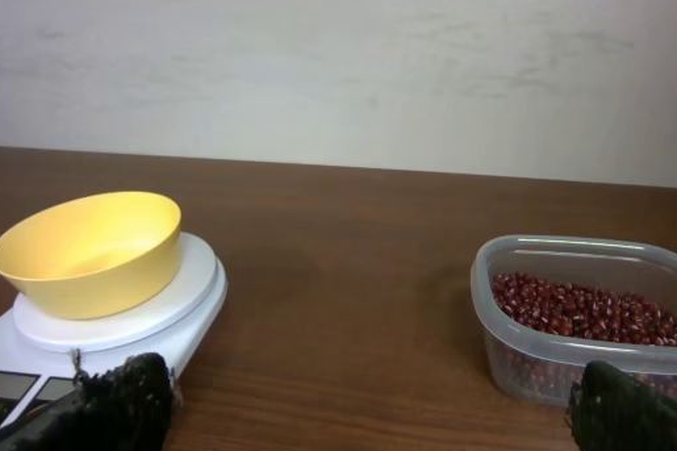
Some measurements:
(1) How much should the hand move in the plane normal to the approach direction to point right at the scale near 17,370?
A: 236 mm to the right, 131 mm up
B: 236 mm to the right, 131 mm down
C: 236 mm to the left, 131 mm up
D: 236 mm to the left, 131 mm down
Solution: D
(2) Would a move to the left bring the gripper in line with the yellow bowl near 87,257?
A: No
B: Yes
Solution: B
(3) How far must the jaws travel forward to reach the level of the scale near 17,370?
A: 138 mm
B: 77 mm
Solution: A
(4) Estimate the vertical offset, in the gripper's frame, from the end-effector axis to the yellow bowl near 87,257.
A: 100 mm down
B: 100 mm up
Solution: A
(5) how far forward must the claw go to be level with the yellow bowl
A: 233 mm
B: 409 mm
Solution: A
